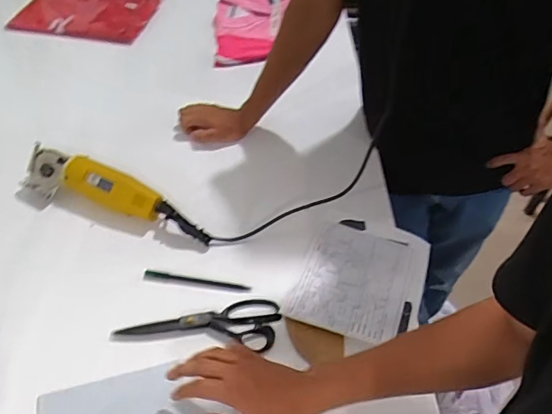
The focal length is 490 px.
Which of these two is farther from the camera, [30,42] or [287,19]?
[30,42]

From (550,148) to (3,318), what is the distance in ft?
3.20

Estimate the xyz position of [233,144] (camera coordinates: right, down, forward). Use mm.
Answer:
(-83, -124, 966)

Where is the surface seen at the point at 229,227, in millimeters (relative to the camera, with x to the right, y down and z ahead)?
(-80, 35, 832)

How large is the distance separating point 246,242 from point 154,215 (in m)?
0.15

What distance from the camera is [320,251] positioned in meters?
0.78

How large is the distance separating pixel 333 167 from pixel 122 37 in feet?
2.25

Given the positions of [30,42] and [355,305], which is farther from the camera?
[30,42]

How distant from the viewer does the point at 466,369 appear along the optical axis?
1.586 feet

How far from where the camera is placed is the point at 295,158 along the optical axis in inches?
37.39

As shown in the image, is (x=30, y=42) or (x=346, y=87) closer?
(x=346, y=87)

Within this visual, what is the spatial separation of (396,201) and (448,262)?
32.8cm

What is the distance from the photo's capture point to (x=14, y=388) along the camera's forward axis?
1.967ft

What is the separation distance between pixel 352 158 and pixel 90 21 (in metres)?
0.78

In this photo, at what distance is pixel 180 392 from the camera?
55.3 centimetres

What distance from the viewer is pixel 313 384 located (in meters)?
0.52

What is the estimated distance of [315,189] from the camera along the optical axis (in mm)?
930

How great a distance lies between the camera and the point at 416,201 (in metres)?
1.02

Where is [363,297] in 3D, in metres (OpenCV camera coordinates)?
(0.129, 0.134, 0.723)

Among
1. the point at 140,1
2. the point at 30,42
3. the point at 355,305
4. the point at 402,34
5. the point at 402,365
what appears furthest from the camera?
the point at 140,1

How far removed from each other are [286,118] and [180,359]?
569mm

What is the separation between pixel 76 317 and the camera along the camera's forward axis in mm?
665

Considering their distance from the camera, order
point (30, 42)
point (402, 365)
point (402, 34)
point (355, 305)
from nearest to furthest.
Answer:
1. point (402, 365)
2. point (355, 305)
3. point (402, 34)
4. point (30, 42)
